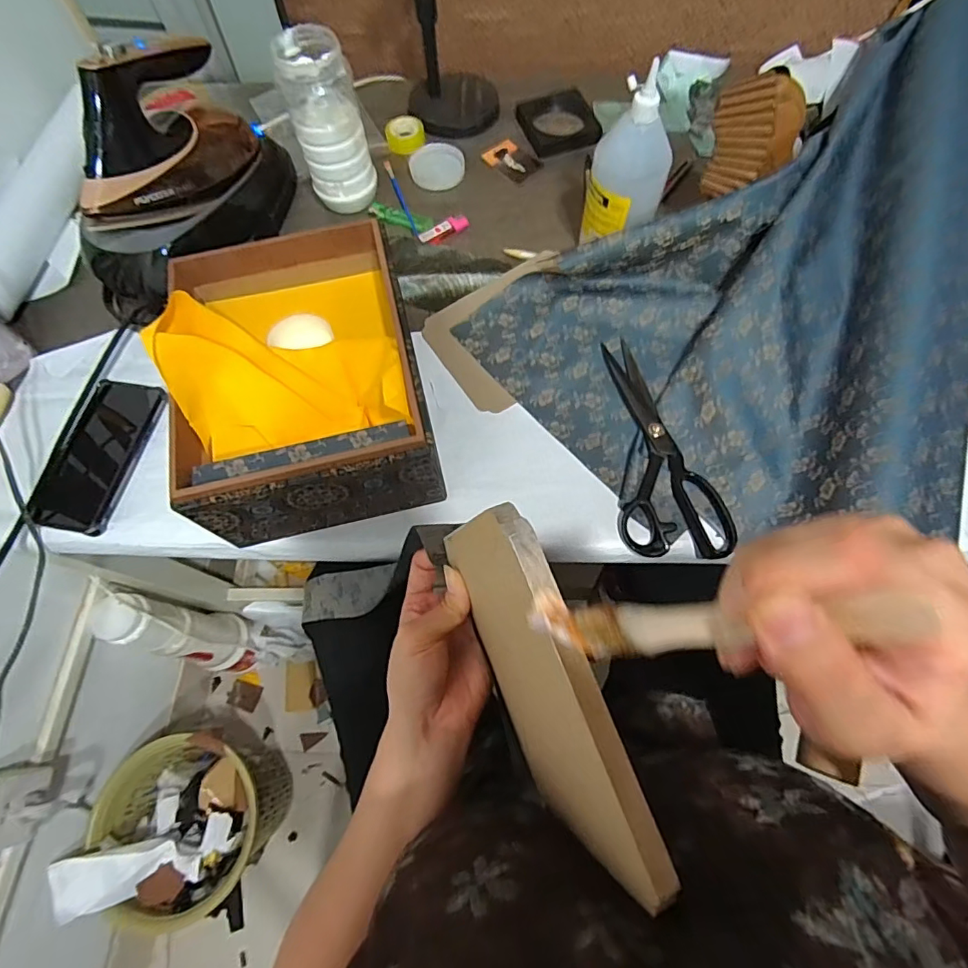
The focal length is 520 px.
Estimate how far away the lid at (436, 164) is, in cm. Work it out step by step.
Edges: (408, 166), (465, 166)
Real size across the line of sight ~ 7.5 cm
Apparent size = 465 - 408 = 57 px
Distance = focal length * real size / apparent size = 520 * 7.5 / 57 = 68.4 cm
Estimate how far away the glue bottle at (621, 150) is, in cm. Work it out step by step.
Edges: (657, 56), (598, 239)
Real size across the line of sight ~ 19.8 cm
Apparent size = sqrt((657 - 598)**2 + (239 - 56)**2) = 192 px
Distance = focal length * real size / apparent size = 520 * 19.8 / 192 = 53.6 cm
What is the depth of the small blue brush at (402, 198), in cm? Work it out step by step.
Edges: (385, 160), (417, 236)
Real size across the line of sight ~ 10.5 cm
Apparent size = sqrt((417 - 385)**2 + (236 - 160)**2) = 82 px
Distance = focal length * real size / apparent size = 520 * 10.5 / 82 = 66.6 cm
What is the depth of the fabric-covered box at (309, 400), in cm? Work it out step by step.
Edges: (249, 244), (315, 532)
Real size across the line of sight ~ 28.0 cm
Apparent size = sqrt((315 - 249)**2 + (532 - 244)**2) = 295 px
Distance = focal length * real size / apparent size = 520 * 28.0 / 295 = 49.4 cm
